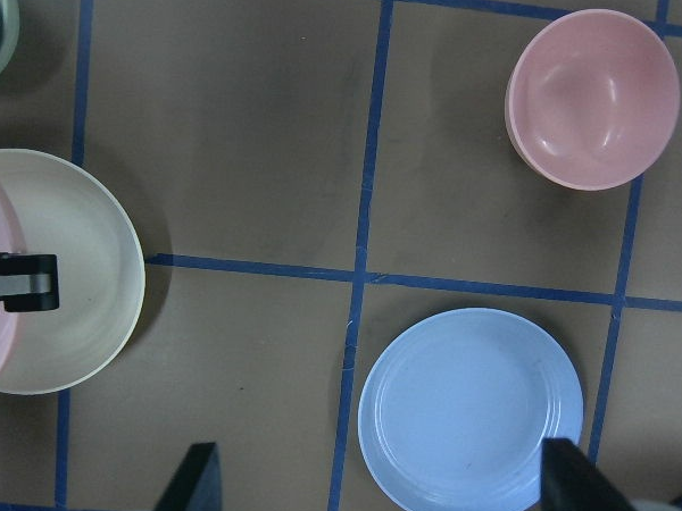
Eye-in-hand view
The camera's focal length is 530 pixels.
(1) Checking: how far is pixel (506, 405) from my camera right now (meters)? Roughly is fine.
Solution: 0.48
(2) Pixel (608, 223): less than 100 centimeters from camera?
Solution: yes
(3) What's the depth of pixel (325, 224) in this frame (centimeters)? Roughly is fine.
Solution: 46
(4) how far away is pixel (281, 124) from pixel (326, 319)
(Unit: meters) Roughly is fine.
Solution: 0.17
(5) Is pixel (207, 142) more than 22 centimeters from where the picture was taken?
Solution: yes
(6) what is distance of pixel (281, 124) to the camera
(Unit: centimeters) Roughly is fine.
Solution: 45
